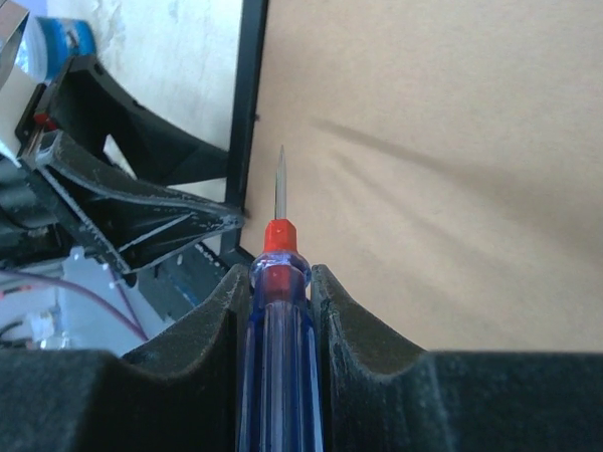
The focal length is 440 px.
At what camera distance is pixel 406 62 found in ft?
0.616

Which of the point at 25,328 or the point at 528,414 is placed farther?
the point at 25,328

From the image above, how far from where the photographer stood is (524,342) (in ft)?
0.578

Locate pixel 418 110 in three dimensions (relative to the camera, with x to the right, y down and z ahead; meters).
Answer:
(0.050, -0.049, 0.188)

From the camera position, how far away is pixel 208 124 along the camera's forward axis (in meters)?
0.340

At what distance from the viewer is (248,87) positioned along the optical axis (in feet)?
0.855

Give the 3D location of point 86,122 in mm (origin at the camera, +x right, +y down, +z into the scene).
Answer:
(-131, -63, 260)

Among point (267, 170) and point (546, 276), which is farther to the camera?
point (267, 170)

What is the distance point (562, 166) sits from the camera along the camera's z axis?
0.153 m

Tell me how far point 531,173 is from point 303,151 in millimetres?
119

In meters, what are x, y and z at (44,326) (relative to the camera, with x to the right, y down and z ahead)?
(-0.534, 0.210, 0.879)

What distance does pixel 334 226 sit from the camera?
24.0 centimetres

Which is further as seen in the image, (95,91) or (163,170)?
(163,170)

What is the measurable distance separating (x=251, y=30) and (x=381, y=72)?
0.093 meters

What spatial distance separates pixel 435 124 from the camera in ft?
0.603

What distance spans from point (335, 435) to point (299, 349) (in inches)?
1.41

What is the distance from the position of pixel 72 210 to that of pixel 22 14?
101 mm

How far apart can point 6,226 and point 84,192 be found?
6.6cm

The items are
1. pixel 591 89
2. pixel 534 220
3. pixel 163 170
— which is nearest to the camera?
pixel 591 89

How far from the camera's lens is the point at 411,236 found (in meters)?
0.205

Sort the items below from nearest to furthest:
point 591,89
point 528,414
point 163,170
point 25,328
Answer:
point 528,414
point 591,89
point 163,170
point 25,328

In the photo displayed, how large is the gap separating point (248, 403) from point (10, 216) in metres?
0.226

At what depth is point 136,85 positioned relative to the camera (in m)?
0.418
